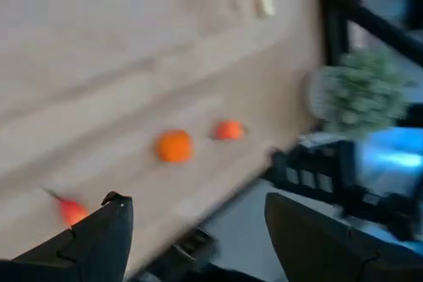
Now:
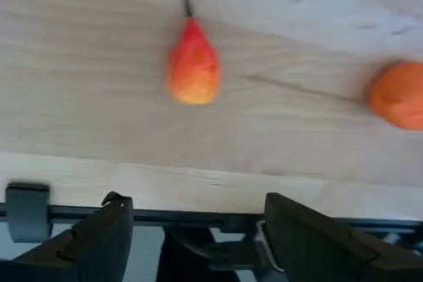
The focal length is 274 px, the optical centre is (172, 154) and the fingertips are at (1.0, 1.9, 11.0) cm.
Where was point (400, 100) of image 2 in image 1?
[169, 153]
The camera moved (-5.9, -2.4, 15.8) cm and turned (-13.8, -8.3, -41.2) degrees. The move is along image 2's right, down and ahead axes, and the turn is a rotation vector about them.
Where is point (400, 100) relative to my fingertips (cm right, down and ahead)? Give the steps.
Same point in image 1: (169, 153)
Lens distortion: small
With the camera's turn undone = (169, 153) rotated by (13.8, 8.3, 41.2) degrees = (231, 103)
Disparity in x = 231 − 400 = -169 px
Pixels from centre = 231 − 172 = 59 px
Depth = (focal length × move right − pixels from centre × move ahead) ÷ disparity = (274 × (-5.9) − 59 × 15.8) ÷ (-169) = (-1616.6 − 932.2) ÷ (-169) = -2548.8 ÷ (-169) = 15.1 cm
Right of the camera = (x − centre x) × depth ÷ focal length = (400 − 172) × 15.1 ÷ 274 = 12.6 cm
Down from the camera = (y − centre y) × depth ÷ focal length = (100 − 154) × 15.1 ÷ 274 = -3.0 cm
From the fingertips = (right, down, depth) − fingertips = (12.6, -3.0, 15.1) − (1.0, 1.9, 11.0) = (11.6, -4.9, 4.1) cm
Would closing now pinch that exact spot? no
